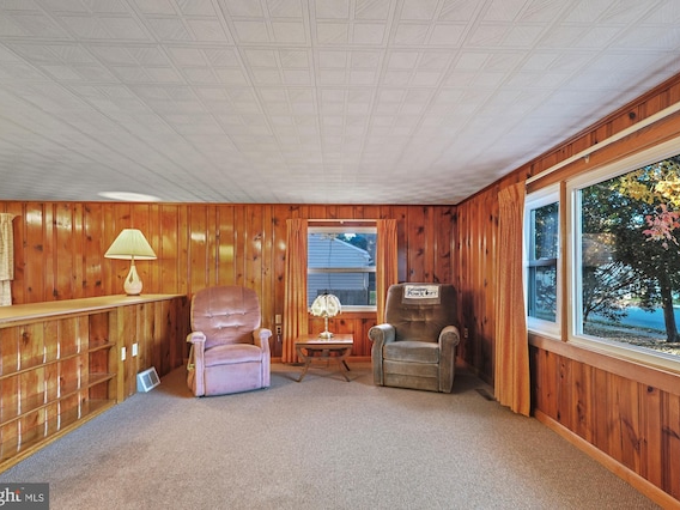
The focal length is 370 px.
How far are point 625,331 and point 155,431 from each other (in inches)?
134

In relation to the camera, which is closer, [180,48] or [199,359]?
[180,48]

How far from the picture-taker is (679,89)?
1786 mm

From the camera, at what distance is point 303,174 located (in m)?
3.68

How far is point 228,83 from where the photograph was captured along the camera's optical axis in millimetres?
1899

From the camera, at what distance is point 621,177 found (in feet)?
7.65

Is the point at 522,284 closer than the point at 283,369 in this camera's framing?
Yes

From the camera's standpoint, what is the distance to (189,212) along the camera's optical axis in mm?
5265

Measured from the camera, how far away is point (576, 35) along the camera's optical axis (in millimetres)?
1462

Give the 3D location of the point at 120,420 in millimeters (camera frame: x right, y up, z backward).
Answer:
(-1819, -1377, -3152)

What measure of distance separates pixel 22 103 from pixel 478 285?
14.1 feet

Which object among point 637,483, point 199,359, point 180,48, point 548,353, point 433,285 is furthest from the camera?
point 433,285

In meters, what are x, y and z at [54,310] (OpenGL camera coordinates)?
(-2.10, -0.41, -2.81)

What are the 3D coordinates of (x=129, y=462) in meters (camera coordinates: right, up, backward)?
(-1.34, -1.33, -2.42)

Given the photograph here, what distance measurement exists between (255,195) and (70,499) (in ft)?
11.1

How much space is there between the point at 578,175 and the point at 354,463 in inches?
97.5

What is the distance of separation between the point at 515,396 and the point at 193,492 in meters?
2.57

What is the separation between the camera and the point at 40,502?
204 cm

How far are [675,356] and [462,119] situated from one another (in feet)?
5.74

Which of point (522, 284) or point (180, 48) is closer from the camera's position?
point (180, 48)

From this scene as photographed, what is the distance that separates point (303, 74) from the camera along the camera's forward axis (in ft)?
5.93

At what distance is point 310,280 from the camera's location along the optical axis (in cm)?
537

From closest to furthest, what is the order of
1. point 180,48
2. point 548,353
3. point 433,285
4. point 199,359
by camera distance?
point 180,48
point 548,353
point 199,359
point 433,285
